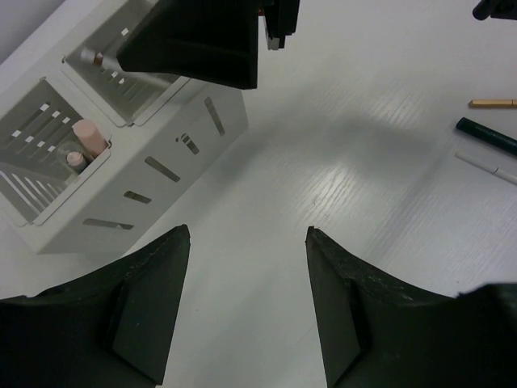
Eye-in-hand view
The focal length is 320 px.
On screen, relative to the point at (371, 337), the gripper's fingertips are higher.
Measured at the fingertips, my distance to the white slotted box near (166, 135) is 11.6 centimeters.
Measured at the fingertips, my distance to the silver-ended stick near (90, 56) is 19.8 centimeters.
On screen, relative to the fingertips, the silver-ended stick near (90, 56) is higher.
